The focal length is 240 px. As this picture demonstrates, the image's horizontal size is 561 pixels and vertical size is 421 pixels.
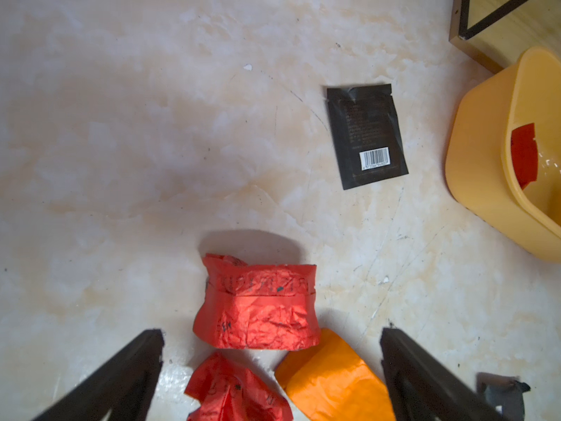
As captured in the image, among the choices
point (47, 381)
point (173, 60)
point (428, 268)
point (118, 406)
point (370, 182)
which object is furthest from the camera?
point (428, 268)

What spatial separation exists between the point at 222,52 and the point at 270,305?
18.9 centimetres

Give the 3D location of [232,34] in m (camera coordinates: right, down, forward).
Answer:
(-0.041, -0.138, 0.195)

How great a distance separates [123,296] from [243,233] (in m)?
0.09

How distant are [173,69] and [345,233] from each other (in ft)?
0.63

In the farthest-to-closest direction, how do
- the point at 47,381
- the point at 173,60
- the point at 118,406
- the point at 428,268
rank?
the point at 428,268, the point at 173,60, the point at 47,381, the point at 118,406

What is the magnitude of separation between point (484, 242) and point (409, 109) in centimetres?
17.5

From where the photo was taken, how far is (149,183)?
0.539ft

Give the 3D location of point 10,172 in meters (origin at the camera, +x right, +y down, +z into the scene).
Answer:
(-0.166, -0.022, 0.136)

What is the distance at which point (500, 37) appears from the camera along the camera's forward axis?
0.32m

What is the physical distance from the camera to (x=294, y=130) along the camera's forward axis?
210mm

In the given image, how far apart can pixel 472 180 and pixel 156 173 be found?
11.44 inches

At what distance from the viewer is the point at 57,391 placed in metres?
0.14

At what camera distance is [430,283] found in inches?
10.13

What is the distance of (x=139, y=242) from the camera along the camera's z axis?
0.16 meters

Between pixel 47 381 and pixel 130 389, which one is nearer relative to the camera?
pixel 130 389

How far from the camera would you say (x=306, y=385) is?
0.18 m

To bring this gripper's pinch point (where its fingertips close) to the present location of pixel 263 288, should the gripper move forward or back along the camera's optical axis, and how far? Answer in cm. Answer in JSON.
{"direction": "forward", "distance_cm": 6.4}

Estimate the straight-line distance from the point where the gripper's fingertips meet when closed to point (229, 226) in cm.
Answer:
10.2

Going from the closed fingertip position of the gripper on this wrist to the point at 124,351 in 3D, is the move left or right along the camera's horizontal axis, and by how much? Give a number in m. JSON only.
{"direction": "left", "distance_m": 0.049}

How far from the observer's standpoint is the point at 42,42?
14.6 cm

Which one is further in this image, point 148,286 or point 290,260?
point 290,260

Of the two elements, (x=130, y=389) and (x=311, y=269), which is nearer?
(x=130, y=389)

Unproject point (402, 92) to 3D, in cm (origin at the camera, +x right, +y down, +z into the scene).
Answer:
(13.1, -12.0, 26.1)

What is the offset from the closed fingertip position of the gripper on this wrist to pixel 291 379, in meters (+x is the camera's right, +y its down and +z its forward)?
(0.013, 0.069, 0.084)

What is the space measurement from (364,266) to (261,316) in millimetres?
116

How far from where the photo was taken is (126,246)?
0.16 m
